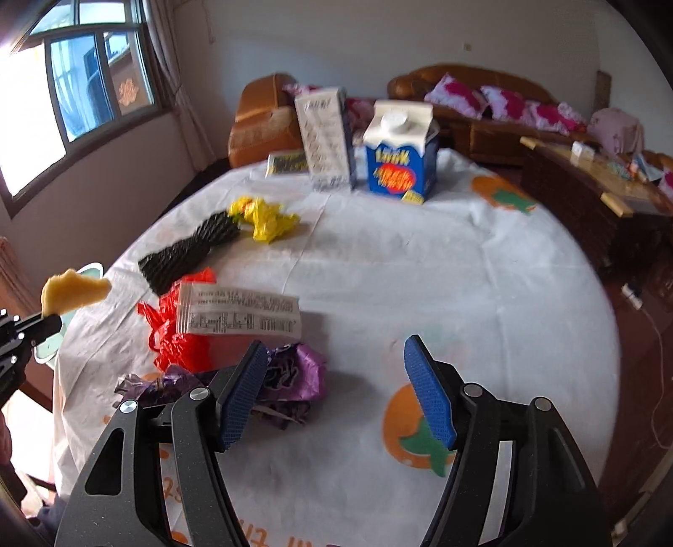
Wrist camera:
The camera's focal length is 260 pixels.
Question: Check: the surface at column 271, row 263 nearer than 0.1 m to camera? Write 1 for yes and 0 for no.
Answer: 0

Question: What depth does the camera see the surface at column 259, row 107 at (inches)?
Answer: I'd estimate 45.5 in.

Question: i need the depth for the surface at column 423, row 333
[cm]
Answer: Around 16.2 cm.

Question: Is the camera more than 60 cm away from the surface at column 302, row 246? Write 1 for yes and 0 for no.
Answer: 0

